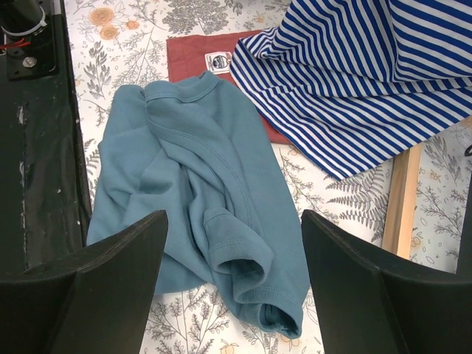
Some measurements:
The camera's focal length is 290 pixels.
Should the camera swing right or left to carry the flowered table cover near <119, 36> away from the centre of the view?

right

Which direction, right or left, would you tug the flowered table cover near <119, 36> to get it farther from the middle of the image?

left

